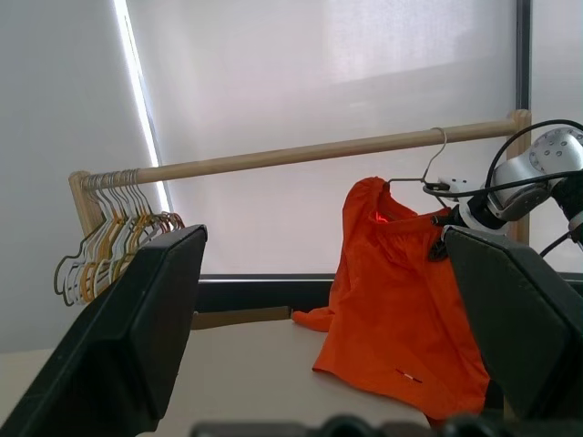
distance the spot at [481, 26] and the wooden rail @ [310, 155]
29.1 inches
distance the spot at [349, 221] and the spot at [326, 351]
8.5 inches
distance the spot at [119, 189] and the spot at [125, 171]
1.8 inches
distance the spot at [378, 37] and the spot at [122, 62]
31.6 inches
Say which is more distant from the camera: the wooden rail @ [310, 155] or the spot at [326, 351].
The wooden rail @ [310, 155]
